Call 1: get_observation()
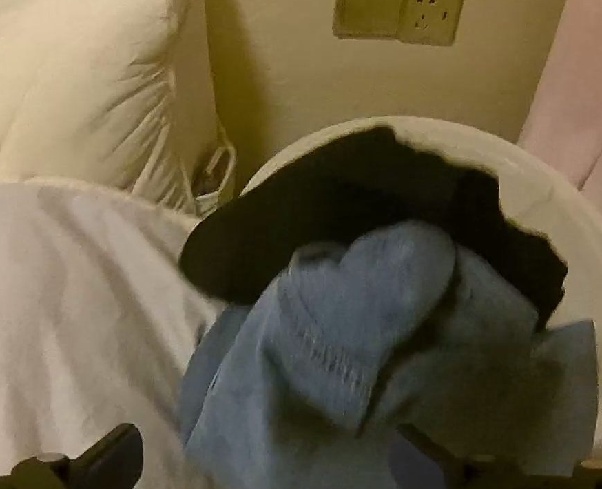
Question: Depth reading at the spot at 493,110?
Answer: 75.5 centimetres

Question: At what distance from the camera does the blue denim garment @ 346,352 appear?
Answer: 22.4 centimetres

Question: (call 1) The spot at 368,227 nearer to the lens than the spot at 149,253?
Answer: yep

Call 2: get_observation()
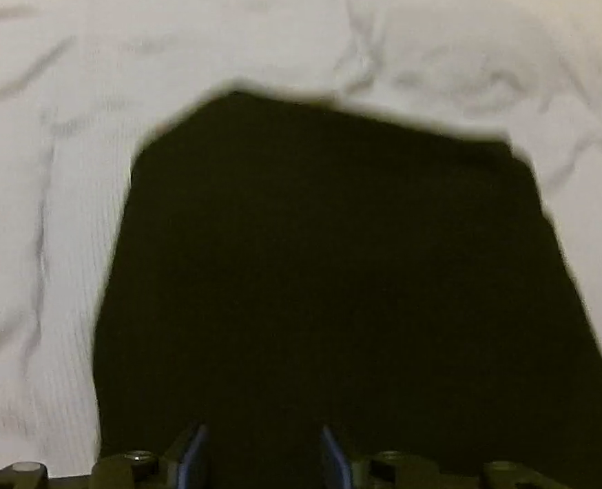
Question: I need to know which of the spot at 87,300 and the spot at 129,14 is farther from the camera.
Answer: the spot at 129,14

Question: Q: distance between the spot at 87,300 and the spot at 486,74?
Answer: 43.5 centimetres

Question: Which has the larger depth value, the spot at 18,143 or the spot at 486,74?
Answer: the spot at 486,74

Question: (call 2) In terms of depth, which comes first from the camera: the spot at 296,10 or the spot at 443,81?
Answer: the spot at 443,81

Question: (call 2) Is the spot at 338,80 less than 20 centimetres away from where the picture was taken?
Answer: nope

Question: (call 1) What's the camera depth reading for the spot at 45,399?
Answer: 33.6 centimetres

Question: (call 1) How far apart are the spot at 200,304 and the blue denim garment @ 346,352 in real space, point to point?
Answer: 23.2 centimetres

